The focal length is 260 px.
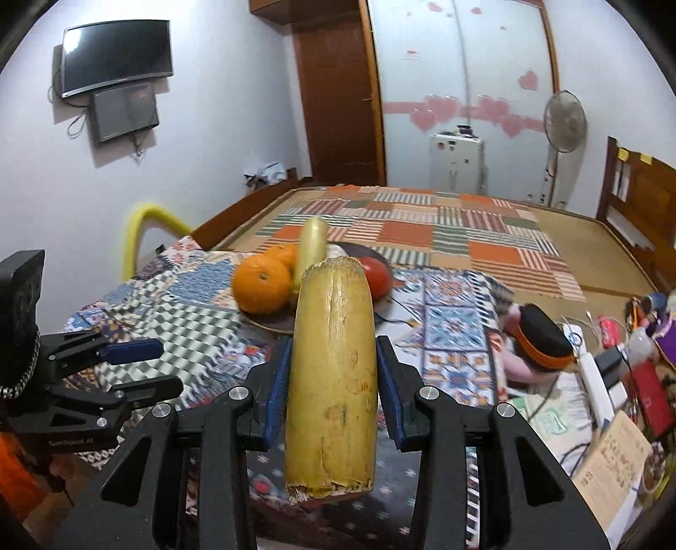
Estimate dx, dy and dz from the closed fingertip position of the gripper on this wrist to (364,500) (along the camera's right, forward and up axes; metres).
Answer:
(0.022, 0.003, -0.115)

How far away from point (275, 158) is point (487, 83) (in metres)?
2.04

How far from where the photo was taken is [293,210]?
118.1 centimetres

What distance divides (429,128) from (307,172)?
1601 mm

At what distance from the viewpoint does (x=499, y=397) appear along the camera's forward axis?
0.18 meters

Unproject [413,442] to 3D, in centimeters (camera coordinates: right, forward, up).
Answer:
(2.5, 6.4, -4.8)

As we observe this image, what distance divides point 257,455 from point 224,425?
0.14 metres

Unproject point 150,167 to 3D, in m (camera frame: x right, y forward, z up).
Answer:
(-1.017, 1.116, 0.641)

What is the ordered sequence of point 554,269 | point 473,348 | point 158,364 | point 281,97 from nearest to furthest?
point 473,348
point 158,364
point 554,269
point 281,97

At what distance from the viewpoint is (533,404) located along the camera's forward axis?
0.30 metres

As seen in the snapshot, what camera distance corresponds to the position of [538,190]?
1.56 metres

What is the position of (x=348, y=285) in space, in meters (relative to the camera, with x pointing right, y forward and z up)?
(0.008, 0.117, -0.002)

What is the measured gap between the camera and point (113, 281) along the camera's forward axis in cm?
100.3

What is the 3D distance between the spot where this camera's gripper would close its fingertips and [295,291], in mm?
158

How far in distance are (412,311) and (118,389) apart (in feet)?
0.95

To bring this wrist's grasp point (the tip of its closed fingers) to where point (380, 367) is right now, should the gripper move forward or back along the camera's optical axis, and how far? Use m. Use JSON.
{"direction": "back", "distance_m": 0.031}

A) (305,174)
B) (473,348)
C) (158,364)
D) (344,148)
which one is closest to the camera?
(473,348)

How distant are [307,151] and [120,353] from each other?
3.02 m

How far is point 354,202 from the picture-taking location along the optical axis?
1.18 meters

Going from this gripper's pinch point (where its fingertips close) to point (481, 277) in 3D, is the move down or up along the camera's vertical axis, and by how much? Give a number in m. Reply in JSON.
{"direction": "up", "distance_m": 0.041}

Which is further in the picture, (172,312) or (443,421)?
(172,312)

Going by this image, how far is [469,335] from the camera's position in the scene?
24.4cm

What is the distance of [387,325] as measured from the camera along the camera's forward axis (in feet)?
0.91

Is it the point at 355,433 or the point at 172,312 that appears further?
the point at 172,312

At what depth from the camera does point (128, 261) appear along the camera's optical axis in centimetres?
108.4

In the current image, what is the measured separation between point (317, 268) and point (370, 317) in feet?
0.12
